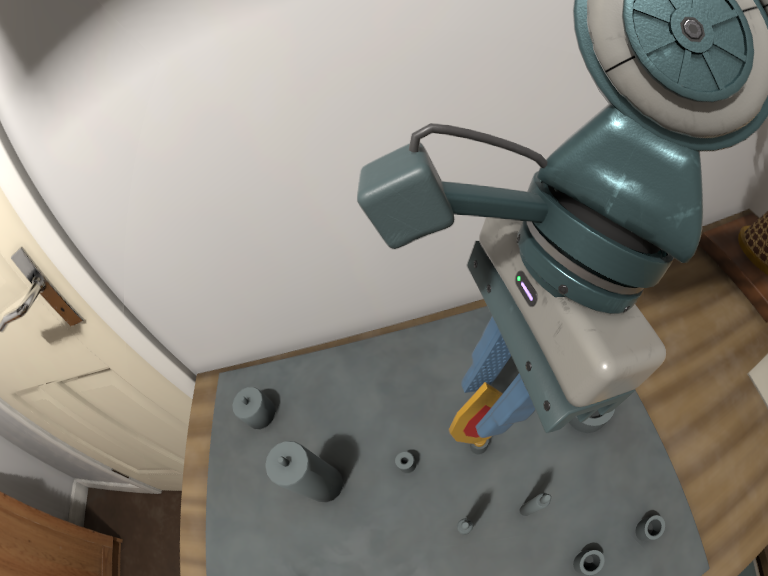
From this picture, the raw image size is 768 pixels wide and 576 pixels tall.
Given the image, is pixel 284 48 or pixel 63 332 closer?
pixel 284 48

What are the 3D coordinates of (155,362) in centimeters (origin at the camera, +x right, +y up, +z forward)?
(-34.9, -11.4, 41.5)

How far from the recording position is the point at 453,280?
41.9cm

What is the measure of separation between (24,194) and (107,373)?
1.278 feet

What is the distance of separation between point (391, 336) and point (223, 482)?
285mm

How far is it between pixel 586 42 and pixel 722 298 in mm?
546

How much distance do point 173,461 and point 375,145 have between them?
1.016 meters

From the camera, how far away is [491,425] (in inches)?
7.46

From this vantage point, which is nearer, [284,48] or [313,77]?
[284,48]

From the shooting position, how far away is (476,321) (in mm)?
409

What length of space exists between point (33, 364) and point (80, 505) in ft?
4.552

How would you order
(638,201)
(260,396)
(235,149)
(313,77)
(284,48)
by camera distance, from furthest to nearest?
(260,396), (235,149), (313,77), (284,48), (638,201)

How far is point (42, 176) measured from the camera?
20.6cm

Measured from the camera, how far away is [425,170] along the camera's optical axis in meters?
0.087

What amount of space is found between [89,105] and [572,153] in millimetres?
366

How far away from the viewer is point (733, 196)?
1.302ft

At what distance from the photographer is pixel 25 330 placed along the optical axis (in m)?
0.334

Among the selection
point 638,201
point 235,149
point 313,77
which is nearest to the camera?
point 638,201

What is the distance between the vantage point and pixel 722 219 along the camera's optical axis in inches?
16.85

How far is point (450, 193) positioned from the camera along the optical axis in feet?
0.331

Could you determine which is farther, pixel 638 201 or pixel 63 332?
pixel 63 332

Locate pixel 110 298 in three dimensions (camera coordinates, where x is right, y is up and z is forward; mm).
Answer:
(-350, -13, 323)

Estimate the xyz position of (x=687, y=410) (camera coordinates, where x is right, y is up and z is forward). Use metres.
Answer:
(0.357, -0.144, 0.255)
